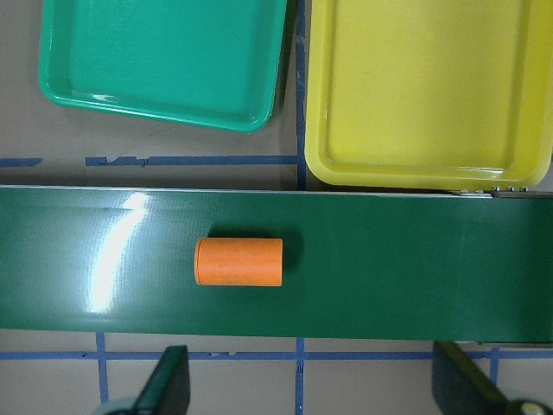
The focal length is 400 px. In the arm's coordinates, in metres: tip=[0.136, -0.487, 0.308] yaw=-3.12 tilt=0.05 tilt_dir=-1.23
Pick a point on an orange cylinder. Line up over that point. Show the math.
Orange cylinder: pixel (225, 261)
Where the gripper would land: (294, 249)
Offset right in the image ≈ -0.064 m
Offset up in the image ≈ -0.005 m
Image right, in the arm's axes = (cos(yaw), sin(yaw)) = (cos(-3.12), sin(-3.12)) = (-1.000, -0.022)
Image up, in the arm's axes = (-sin(yaw), cos(yaw)) = (0.022, -1.000)
Move = offset right * image right + offset up * image up = -0.064 * (-1.000, -0.022) + (-0.005) * (0.022, -1.000) = (0.064, 0.006) m
Goal = tip + move = (0.136, -0.487) + (0.064, 0.006) = (0.200, -0.481) m
Length of the move = sqrt(0.064^2 + 0.006^2) = 0.064 m
Already lined up (within 0.02 m)? 0.064 >= 0.02, so no
